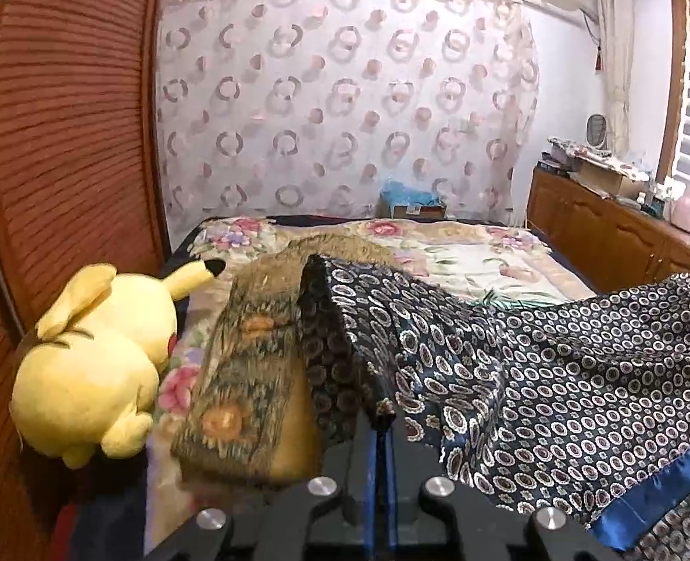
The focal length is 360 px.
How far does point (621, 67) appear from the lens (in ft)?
4.697

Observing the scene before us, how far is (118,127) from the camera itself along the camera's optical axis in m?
0.774

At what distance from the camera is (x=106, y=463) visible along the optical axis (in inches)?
16.65

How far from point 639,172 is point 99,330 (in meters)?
2.346

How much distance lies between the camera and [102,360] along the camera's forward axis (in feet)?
1.371

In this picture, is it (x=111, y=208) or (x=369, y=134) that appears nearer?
(x=111, y=208)

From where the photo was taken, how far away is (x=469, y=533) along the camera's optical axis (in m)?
0.054

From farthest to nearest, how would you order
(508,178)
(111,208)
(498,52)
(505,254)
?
(508,178) → (498,52) → (505,254) → (111,208)

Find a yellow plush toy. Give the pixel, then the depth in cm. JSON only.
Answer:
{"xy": [94, 362], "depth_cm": 40.6}

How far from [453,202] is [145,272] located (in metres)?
1.795

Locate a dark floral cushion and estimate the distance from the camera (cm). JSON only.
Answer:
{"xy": [245, 385], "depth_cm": 24.1}

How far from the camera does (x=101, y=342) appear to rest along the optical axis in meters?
0.449

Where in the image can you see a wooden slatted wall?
(53, 170)

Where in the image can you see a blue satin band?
[658,487]

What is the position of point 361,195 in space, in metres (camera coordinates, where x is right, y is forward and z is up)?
(0.091, 2.112, 0.512)

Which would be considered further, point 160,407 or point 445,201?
point 445,201

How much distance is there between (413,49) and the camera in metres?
1.735

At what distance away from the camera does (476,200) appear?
84.85 inches

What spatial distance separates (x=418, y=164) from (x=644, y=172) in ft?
4.572

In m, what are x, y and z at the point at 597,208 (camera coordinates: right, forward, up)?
(1.349, 1.566, 0.440)

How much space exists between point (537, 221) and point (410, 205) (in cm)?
92.9
